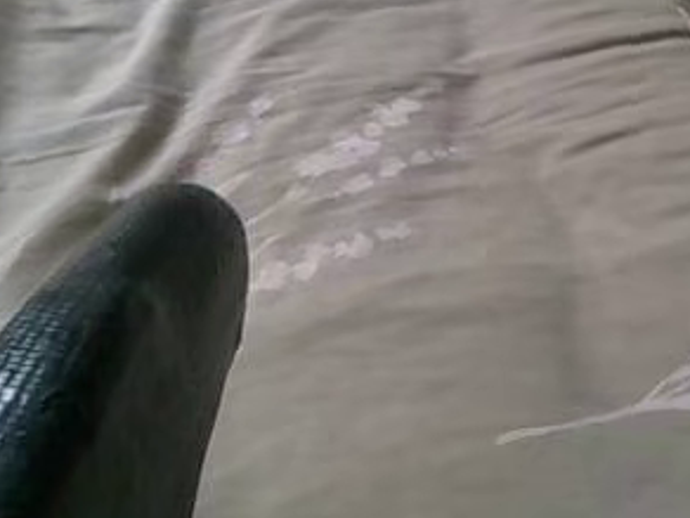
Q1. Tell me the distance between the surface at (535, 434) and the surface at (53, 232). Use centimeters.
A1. 22.0 centimeters.

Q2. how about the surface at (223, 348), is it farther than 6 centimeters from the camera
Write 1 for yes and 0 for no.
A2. 1

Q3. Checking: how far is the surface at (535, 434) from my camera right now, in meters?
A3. 0.323 meters.

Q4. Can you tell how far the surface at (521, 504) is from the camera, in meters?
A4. 0.307 meters.

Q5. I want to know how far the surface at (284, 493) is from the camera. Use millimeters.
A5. 324 millimeters.

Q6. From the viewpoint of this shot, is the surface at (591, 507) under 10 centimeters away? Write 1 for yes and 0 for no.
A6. 0

